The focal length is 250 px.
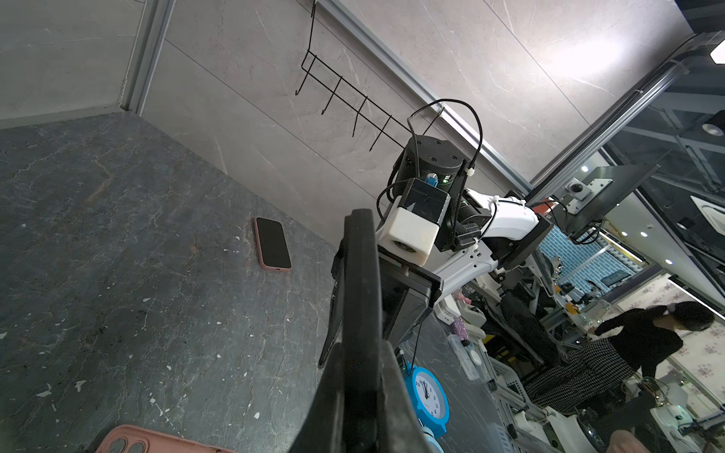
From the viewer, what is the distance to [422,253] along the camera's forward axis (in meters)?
0.15

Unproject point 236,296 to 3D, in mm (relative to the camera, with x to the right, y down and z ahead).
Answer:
(-229, 137, 465)

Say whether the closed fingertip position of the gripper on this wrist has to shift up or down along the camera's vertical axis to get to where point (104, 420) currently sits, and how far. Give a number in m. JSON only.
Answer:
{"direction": "down", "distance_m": 0.153}

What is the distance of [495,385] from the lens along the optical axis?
2.482 ft

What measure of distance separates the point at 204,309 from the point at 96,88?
0.56 meters

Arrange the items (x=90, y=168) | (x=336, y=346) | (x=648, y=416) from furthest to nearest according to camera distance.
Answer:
1. (x=648, y=416)
2. (x=90, y=168)
3. (x=336, y=346)

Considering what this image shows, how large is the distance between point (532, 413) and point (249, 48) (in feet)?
4.10

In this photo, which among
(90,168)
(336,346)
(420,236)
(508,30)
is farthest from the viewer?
(508,30)

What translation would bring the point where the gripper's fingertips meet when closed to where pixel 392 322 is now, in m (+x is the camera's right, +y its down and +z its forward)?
(0.024, 0.029, 0.109)

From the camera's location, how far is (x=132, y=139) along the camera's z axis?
1.871 ft

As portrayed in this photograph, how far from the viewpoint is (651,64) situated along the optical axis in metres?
0.60

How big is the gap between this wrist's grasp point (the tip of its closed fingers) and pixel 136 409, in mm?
359

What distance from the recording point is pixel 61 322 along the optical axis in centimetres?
30.0

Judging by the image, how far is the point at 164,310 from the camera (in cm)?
37.5

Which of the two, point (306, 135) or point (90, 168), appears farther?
point (306, 135)

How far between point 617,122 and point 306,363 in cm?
90.1

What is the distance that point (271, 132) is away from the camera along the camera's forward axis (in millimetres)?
709

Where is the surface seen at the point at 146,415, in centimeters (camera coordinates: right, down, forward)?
(-24.7, 21.4, 29.2)

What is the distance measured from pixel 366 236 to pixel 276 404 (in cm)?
41.2

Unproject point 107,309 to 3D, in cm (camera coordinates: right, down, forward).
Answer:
(-33.7, 11.5, 33.6)

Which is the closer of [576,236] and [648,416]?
[576,236]

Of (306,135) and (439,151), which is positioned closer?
(439,151)

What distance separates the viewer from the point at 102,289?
0.35m

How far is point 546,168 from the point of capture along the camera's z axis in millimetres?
720

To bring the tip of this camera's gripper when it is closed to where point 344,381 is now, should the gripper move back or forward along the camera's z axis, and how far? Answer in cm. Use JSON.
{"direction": "back", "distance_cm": 2.2}

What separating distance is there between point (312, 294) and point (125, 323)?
12.74 inches

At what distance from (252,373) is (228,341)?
5.9 centimetres
